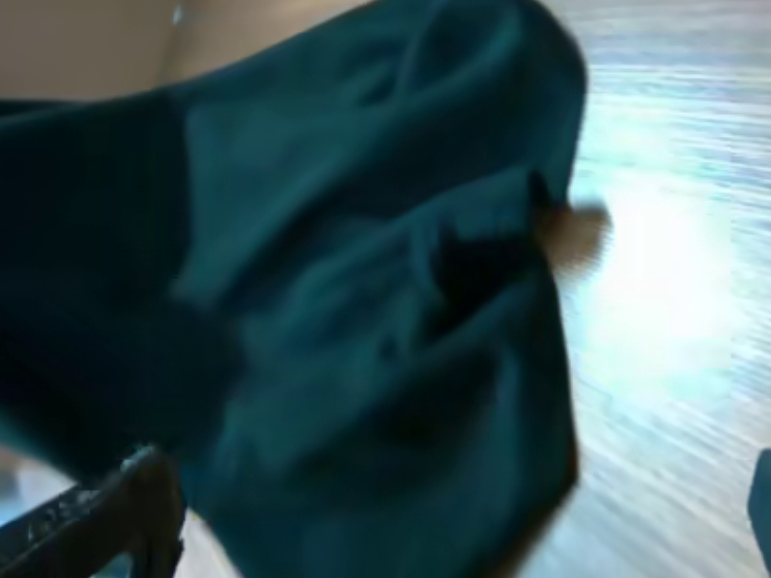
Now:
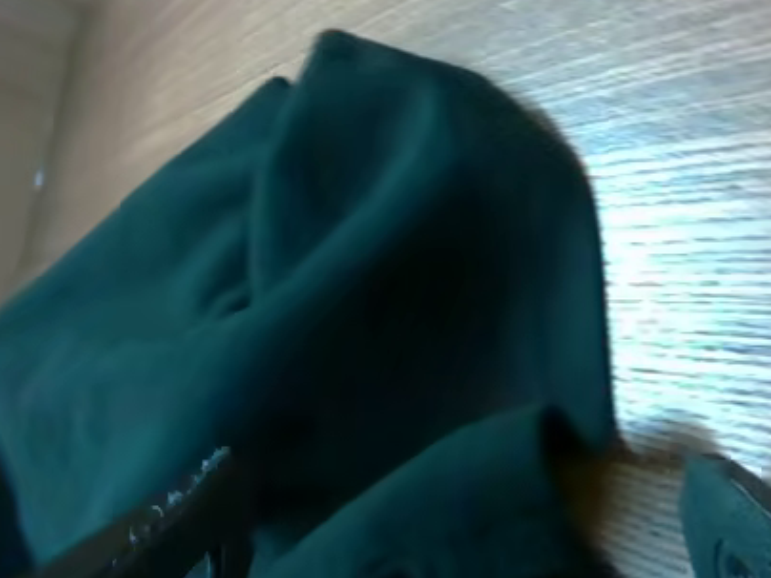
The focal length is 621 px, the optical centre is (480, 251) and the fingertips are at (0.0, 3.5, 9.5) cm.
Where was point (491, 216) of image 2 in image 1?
[530, 85]
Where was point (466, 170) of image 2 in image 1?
[522, 58]
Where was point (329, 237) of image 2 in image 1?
[442, 81]
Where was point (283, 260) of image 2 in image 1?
[414, 89]
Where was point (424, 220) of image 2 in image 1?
[494, 80]
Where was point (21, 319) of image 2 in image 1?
[227, 88]
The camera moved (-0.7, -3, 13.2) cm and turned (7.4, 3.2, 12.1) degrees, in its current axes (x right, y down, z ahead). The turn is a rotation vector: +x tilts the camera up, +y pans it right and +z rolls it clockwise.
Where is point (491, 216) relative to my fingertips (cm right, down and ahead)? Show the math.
Same point in image 1: (530, 85)
Lens distortion: small
With the camera's turn undone = (530, 85) rotated by (-7.4, -3.2, -12.1) degrees = (468, 165)
Parallax in y = 165 - 216 = -51 px
Pixels from centre = 165 - 251 = -86 px
Depth = (focal length × move down - pixels from centre × move ahead) / parallax = (621 × (-3) - (-86) × 13.2) / (-51) = (-1863 - (-1135.2)) / (-51) = -727.8 / (-51) = 14.3 cm
Right of the camera = (x - centre x) × depth / focal length = (491 - 480) × 14.3 / 621 = 0.3 cm
Down from the camera = (y - centre y) × depth / focal length = (216 - 251) × 14.3 / 621 = -0.8 cm
Offset = (right, down, depth) - fingertips = (0.3, -0.8, 14.3) - (0.0, 3.5, 9.5) = (0.3, -4.3, 4.8) cm
Between the fingers? no
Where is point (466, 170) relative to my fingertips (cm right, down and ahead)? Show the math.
Same point in image 1: (522, 58)
Lens distortion: small
With the camera's turn undone = (522, 58) rotated by (-7.4, -3.2, -12.1) degrees = (455, 142)
Parallax in y = 142 - 170 = -28 px
Pixels from centre = 142 - 251 = -109 px
Depth = (focal length × move down - pixels from centre × move ahead) / parallax = (621 × (-3) - (-109) × 13.2) / (-28) = (-1863 - (-1438.8)) / (-28) = -424.2 / (-28) = 15.2 cm
Right of the camera = (x - centre x) × depth / focal length = (466 - 480) × 15.2 / 621 = -0.3 cm
Down from the camera = (y - centre y) × depth / focal length = (170 - 251) × 15.2 / 621 = -2.0 cm
Offset = (right, down, depth) - fingertips = (-0.3, -2.0, 15.2) - (0.0, 3.5, 9.5) = (-0.3, -5.5, 5.7) cm
Between the fingers? no
